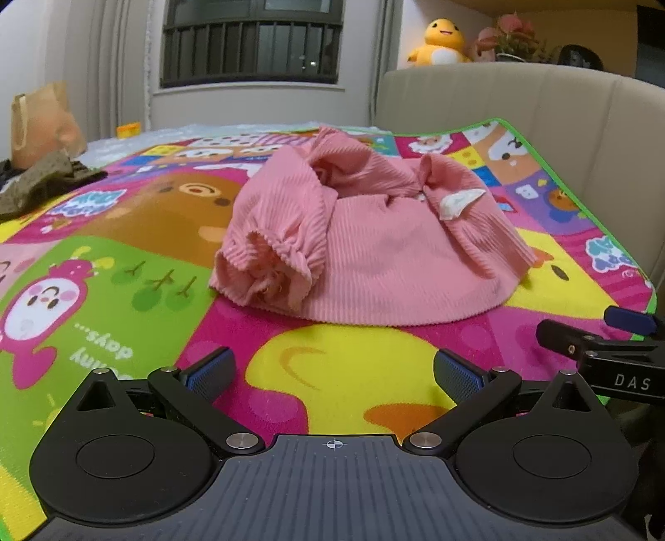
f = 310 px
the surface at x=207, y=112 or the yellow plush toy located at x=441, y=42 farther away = the surface at x=207, y=112
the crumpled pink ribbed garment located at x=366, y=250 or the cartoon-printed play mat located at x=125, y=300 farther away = the crumpled pink ribbed garment
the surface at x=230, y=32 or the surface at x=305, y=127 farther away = the surface at x=230, y=32
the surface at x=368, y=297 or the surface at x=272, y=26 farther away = the surface at x=272, y=26
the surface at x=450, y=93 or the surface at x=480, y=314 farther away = the surface at x=450, y=93
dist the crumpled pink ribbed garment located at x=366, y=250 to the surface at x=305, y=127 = 1021 mm
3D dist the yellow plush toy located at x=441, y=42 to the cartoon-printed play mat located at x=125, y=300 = 1563 mm
